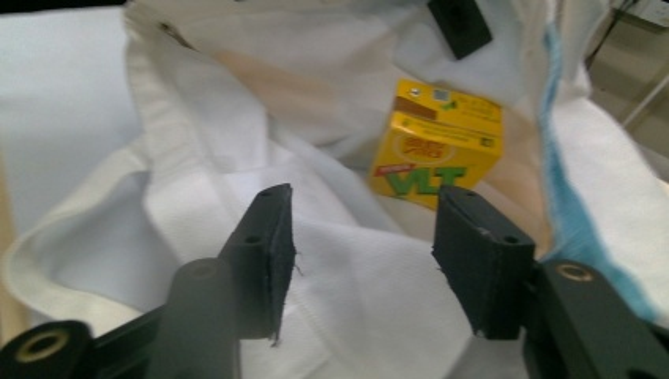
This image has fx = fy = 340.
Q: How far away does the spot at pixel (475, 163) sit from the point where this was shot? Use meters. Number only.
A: 0.207
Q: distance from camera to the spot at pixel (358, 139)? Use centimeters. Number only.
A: 26.7
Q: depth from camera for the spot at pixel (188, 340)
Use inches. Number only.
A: 2.0
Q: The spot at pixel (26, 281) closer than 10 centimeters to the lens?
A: No.
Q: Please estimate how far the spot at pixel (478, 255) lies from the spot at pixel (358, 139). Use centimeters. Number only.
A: 20.0
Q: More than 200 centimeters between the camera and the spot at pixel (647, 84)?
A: No.
